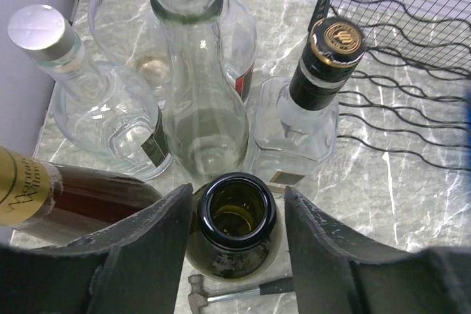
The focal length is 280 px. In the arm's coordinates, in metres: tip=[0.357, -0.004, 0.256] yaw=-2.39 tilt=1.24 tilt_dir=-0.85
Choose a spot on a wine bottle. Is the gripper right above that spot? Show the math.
Wine bottle: pixel (57, 201)
Going straight down, the gripper lands at: (238, 191)
Error right in the image ≈ -0.085 m
Error up in the image ≈ -0.010 m
Image right, in the arm's axes = (cos(yaw), sin(yaw)) = (cos(-2.39), sin(-2.39)) = (-0.731, -0.683)
Image up, in the arm's axes = (-sin(yaw), cos(yaw)) = (0.683, -0.731)
Move = error right × image right + error up × image up = -0.085 × (-0.731, -0.683) + (-0.010) × (0.683, -0.731) = (0.055, 0.065) m
Goal = tip + move = (0.357, -0.004) + (0.055, 0.065) = (0.412, 0.061) m
Distance to move = √(0.055² + 0.065²) = 0.085 m
Lined up (within 0.02 m)? 0.085 ≥ 0.02, so no
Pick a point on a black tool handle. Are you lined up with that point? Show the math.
Black tool handle: pixel (280, 286)
Going straight down, the gripper lands at: (238, 191)
Error right in the image ≈ 0.069 m
Error up in the image ≈ -0.061 m
Image right, in the arm's axes = (cos(yaw), sin(yaw)) = (cos(-2.39), sin(-2.39)) = (-0.731, -0.683)
Image up, in the arm's axes = (-sin(yaw), cos(yaw)) = (0.683, -0.731)
Move = error right × image right + error up × image up = 0.069 × (-0.731, -0.683) + (-0.061) × (0.683, -0.731) = (-0.092, -0.003) m
Goal = tip + move = (0.357, -0.004) + (-0.092, -0.003) = (0.265, -0.007) m
Distance to move = √((-0.092)² + (-0.003)²) = 0.092 m
Lined up (within 0.02 m)? 0.092 ≥ 0.02, so no
